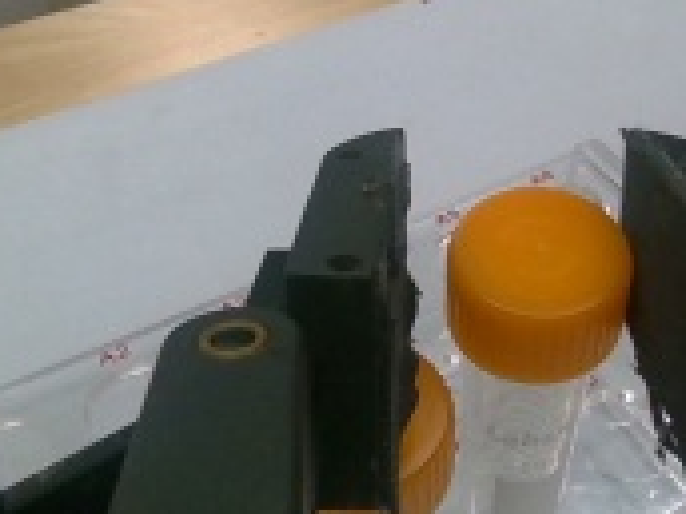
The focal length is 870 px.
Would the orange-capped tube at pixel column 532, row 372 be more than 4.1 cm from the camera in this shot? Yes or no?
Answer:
Yes.
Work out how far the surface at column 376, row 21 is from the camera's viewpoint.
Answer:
Seen from the camera, the surface at column 376, row 21 lies at a depth of 36 cm.
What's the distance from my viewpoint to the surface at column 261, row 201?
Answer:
The depth of the surface at column 261, row 201 is 29 cm.
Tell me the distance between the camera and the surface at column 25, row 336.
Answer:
The range from the camera to the surface at column 25, row 336 is 26 cm.
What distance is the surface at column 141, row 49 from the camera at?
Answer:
The estimated depth of the surface at column 141, row 49 from the camera is 39 cm.
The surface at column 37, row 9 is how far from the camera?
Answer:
The scene depth at the surface at column 37, row 9 is 164 cm.
